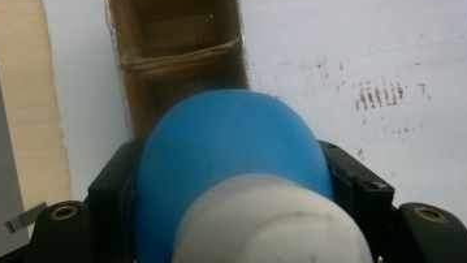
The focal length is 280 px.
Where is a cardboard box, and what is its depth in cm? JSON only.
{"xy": [177, 33], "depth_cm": 39.0}
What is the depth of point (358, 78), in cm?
40.2
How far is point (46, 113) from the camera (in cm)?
41.0
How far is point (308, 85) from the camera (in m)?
0.400
